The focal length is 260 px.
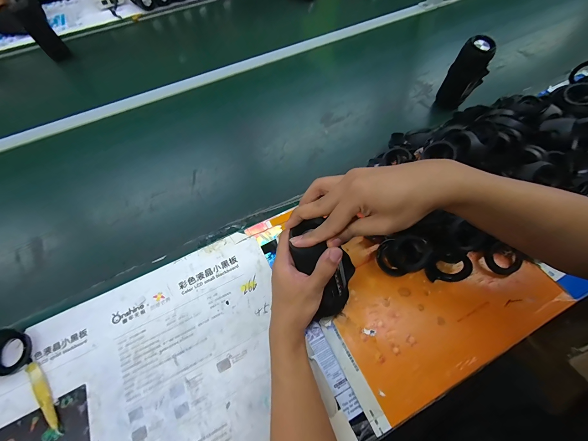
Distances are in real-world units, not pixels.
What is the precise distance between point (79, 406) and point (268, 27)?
4.943 feet

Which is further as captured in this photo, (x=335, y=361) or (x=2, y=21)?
(x=2, y=21)

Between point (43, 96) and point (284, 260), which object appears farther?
point (43, 96)

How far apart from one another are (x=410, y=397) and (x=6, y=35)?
5.619ft

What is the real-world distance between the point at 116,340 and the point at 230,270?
0.206 meters

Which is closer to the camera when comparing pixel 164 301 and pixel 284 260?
pixel 284 260

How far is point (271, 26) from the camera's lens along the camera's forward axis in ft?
4.137

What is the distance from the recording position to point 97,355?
40.9 cm

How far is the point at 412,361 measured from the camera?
1.264 ft

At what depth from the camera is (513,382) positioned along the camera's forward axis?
0.453 m

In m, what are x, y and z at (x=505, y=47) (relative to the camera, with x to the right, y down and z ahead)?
(0.658, -0.539, 0.812)

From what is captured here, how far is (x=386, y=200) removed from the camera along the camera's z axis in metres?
0.269

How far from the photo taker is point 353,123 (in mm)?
639

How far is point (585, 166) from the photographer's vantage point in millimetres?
440

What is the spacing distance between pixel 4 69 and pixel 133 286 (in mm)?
1305

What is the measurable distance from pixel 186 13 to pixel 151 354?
4.367 feet

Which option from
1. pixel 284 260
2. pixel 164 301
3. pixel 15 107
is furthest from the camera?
pixel 15 107

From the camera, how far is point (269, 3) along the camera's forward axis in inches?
47.22

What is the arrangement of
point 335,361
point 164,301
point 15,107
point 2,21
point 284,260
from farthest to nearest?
1. point 15,107
2. point 2,21
3. point 164,301
4. point 335,361
5. point 284,260

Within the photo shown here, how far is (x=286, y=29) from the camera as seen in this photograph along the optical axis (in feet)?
4.165

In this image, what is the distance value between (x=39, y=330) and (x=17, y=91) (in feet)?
4.233

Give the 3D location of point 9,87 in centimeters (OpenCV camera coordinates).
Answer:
(-121.1, -56.8, 111.3)

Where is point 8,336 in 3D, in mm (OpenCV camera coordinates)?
(-447, 182, 409)
